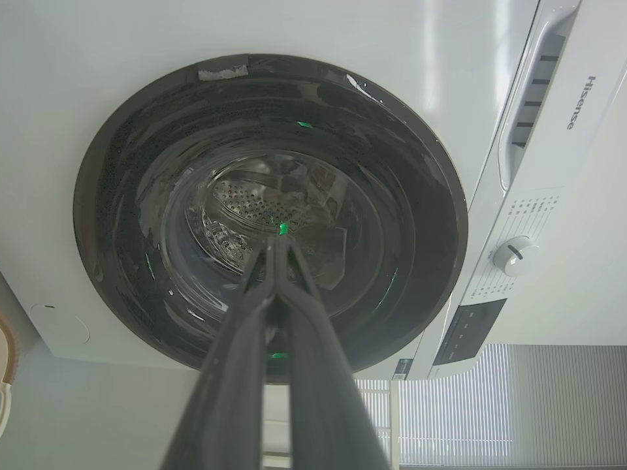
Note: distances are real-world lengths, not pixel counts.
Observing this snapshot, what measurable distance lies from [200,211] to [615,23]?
1.680 ft

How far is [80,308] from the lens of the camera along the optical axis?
522mm

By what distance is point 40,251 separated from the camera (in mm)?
458

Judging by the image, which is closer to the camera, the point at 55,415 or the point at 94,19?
the point at 94,19

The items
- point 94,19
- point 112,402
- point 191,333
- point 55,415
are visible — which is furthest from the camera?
point 112,402

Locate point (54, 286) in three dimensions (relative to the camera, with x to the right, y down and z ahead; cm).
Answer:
(-43.8, 8.9, 49.8)

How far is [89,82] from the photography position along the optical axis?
1.083 feet

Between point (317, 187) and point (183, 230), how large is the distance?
20.5 cm

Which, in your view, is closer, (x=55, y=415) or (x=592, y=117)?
(x=592, y=117)

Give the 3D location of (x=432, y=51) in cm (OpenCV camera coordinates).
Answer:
(11.9, -18.3, 32.1)

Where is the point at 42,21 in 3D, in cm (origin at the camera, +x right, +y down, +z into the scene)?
(-29.0, -23.0, 29.7)

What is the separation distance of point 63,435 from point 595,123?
1.086 metres

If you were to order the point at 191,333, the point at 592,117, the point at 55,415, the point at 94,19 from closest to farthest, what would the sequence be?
the point at 94,19
the point at 592,117
the point at 191,333
the point at 55,415

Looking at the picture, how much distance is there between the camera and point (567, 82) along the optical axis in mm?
345

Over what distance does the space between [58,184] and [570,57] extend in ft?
2.040

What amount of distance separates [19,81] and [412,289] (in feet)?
1.835

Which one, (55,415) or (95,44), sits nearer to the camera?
(95,44)

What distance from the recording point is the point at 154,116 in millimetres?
318

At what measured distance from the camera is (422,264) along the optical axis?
1.432 ft

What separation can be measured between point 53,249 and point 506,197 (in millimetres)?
656

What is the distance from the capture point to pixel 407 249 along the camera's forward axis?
42.9 cm

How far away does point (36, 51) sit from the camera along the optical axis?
12.31 inches

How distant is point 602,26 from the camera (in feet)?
1.030
